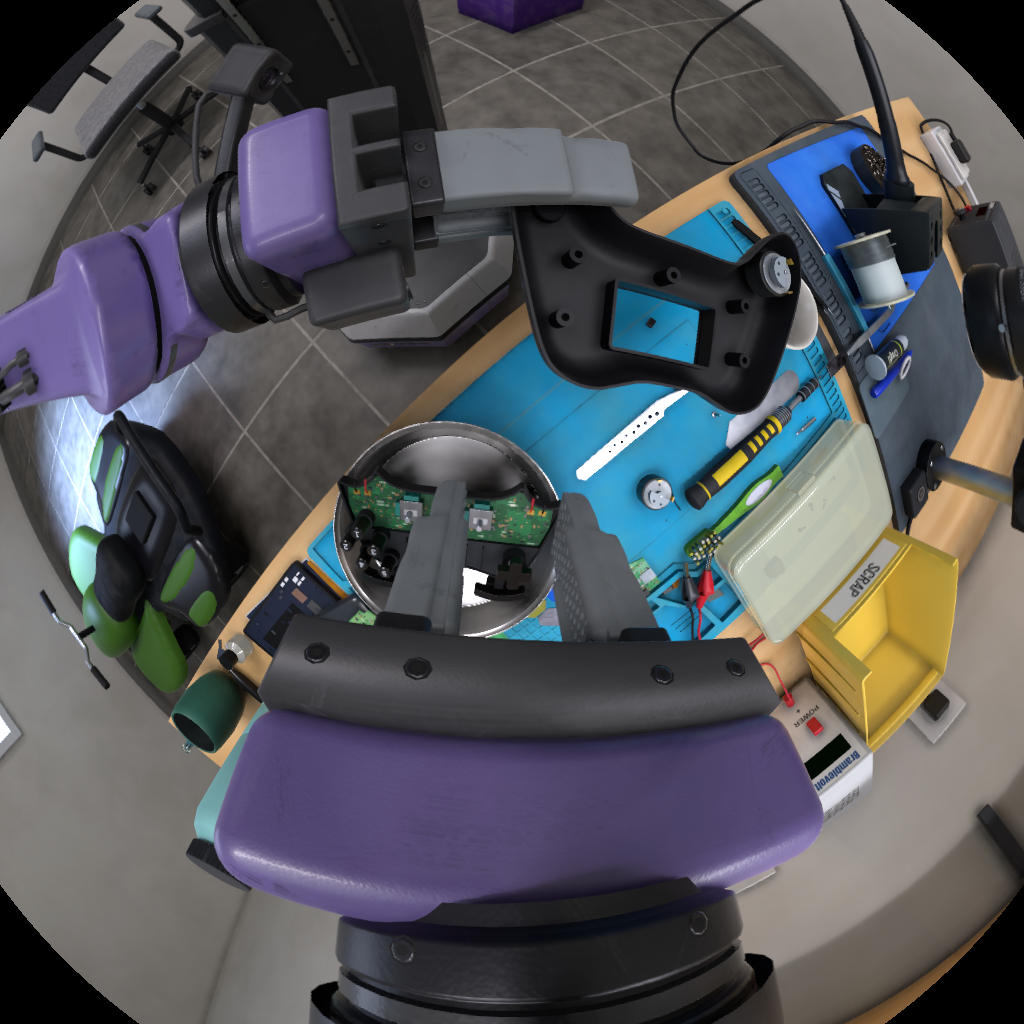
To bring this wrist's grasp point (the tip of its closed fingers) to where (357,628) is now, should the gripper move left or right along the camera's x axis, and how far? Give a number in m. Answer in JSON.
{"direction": "left", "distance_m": 0.027}

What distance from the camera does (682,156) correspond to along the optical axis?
73.2cm

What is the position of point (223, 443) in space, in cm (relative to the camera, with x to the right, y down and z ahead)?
(-92.6, -22.0, 96.9)

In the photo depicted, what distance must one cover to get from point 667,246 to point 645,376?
0.198 ft

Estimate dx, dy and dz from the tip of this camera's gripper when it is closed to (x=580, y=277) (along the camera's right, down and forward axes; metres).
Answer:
(0.030, -0.104, -0.012)

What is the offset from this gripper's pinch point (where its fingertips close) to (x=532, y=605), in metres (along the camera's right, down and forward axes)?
(0.014, 0.061, 0.097)

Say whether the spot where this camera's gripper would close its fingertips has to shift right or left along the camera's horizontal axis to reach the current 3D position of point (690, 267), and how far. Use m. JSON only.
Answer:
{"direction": "right", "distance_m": 0.084}

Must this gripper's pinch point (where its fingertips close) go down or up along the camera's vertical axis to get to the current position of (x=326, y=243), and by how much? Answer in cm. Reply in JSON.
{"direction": "up", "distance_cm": 7.9}

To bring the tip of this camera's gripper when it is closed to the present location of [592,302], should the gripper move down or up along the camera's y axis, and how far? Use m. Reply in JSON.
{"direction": "up", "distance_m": 0.094}

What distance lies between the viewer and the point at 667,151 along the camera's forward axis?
2.392 feet

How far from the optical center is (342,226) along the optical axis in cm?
7.4

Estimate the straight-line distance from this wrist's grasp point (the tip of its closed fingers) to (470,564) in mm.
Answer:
98

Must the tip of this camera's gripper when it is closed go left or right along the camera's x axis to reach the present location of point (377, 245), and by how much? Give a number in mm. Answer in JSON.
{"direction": "left", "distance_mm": 43}

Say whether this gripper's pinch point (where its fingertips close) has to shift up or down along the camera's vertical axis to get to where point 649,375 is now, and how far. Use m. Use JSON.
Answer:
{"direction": "up", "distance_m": 0.063}

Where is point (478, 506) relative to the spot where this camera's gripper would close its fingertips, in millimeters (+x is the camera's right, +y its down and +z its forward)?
(-18, -5, 63)

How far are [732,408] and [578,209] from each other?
116 mm

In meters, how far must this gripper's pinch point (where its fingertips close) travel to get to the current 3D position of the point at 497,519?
0.07

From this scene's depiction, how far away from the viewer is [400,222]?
8.3cm

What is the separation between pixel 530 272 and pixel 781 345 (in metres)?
0.13

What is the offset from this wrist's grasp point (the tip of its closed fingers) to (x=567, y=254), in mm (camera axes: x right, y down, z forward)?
(23, -106, -24)
